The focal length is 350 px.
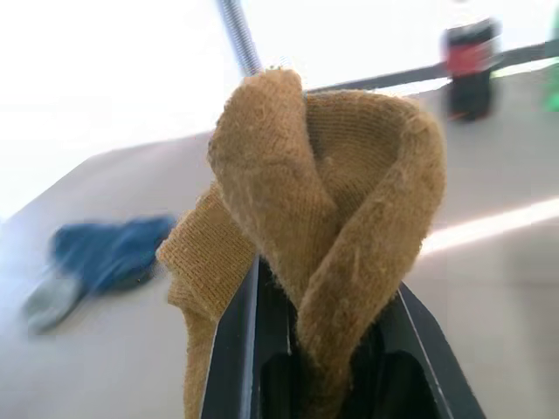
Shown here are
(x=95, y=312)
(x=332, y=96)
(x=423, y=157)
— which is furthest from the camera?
(x=95, y=312)

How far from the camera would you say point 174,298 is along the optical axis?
11.4cm

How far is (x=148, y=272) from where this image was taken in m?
0.397

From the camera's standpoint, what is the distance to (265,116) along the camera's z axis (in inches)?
2.81

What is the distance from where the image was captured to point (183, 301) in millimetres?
112

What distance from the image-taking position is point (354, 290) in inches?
2.23

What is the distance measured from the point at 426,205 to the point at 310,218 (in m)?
0.020

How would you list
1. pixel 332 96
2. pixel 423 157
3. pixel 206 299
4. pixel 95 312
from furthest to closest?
pixel 95 312, pixel 206 299, pixel 332 96, pixel 423 157

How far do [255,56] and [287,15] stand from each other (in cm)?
11.8

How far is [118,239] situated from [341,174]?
0.413 meters

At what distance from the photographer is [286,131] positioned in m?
0.071

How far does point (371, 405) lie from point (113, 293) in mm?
398

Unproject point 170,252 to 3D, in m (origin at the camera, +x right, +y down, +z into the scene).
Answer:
(-0.032, 0.013, 0.107)

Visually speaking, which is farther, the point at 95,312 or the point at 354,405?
the point at 95,312

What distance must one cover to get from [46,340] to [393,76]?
769 millimetres

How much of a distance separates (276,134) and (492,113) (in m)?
0.458

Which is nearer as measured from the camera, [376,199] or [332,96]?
[376,199]

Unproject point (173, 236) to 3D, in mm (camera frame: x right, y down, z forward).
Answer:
(-32, 9, 109)

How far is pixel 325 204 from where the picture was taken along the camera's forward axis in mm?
67

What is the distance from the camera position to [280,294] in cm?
6.4

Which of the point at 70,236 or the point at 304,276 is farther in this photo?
the point at 70,236

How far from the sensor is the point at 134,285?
384mm

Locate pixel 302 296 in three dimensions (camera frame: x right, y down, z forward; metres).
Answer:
(0.005, 0.016, 0.063)
